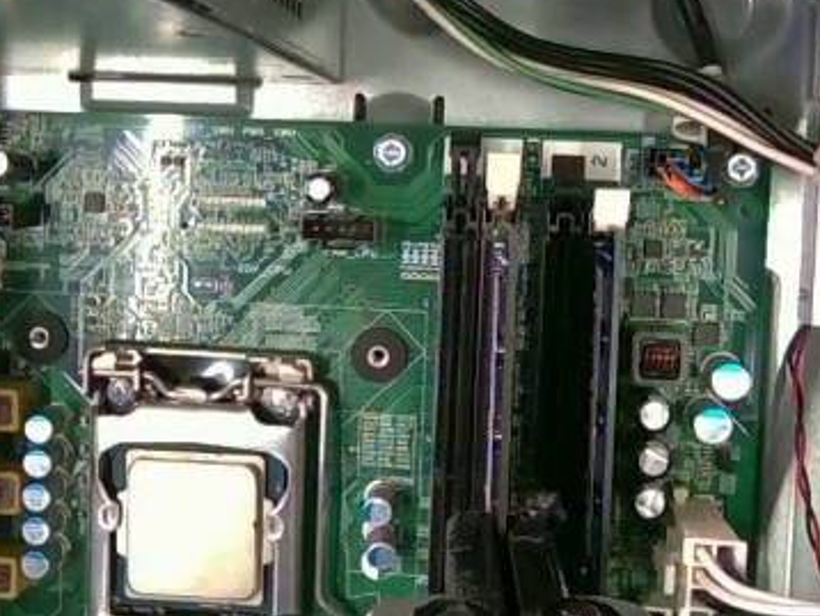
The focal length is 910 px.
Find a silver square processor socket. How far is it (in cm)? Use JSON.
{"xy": [188, 539], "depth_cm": 19.3}
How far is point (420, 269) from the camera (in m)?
0.193
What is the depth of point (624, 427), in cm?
18.4
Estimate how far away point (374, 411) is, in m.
0.195
